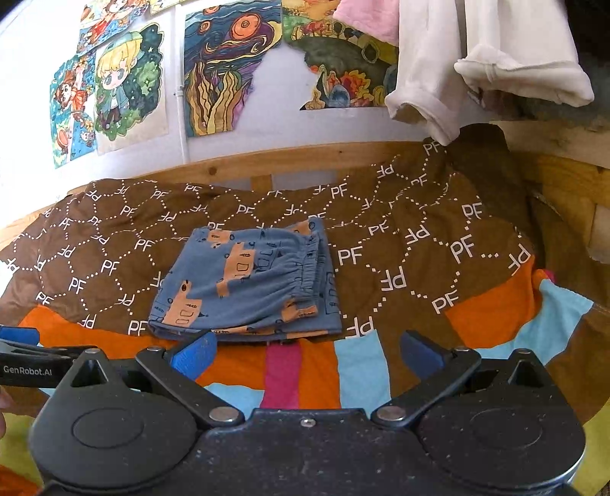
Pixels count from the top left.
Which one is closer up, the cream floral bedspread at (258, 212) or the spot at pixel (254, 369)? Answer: I can't tell, because I don't see any cream floral bedspread.
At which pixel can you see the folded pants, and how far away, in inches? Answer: (248, 282), 12.8 inches
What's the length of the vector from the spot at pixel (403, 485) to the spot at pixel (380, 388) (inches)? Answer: 7.9 inches
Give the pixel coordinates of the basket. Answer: I don't see the basket anywhere in the frame.
